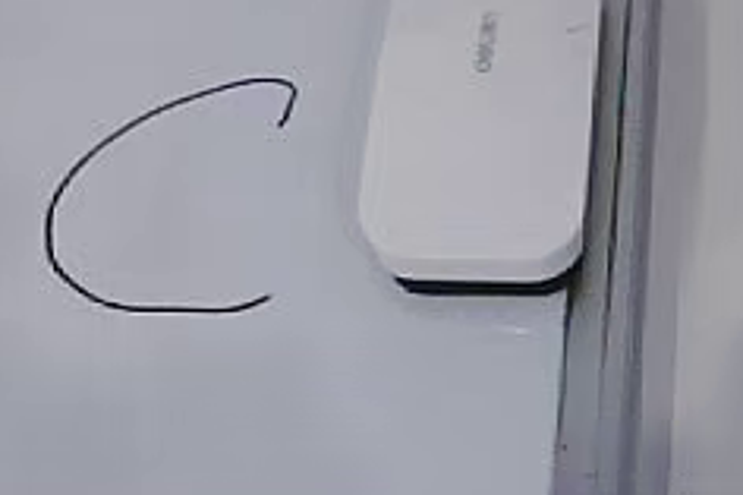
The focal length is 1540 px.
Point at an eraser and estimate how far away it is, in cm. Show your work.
Pixel: (489, 99)
Edges: (377, 88), (594, 106)
Span in the image = sqrt((594 - 377)^2 + (106 - 88)^2) = 218 px
Actual span: about 6.0 cm
Distance from the camera = focal length * actual span / span in the image = 1540 * 6.0 / 218 = 42.4 cm
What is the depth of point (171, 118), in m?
0.467
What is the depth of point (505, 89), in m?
0.422
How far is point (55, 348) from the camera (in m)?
0.430
